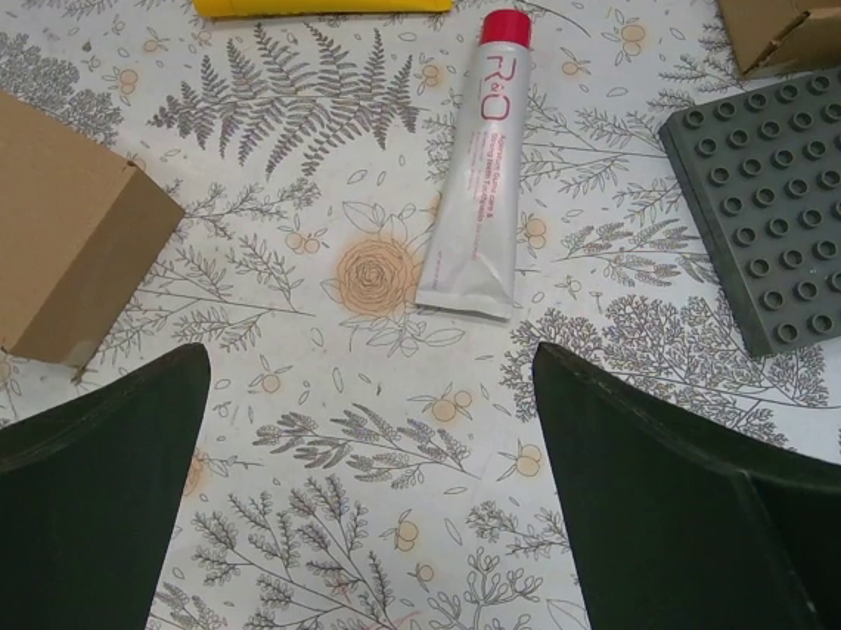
As seen from the camera, a string stretched from the gripper to the red cap at x=503, y=25 would run in which direction, left or right?
=> right
Turning the camera which way, left or right, would fail to move the box at x=36, y=230 toward the centre of the frame?
=> right
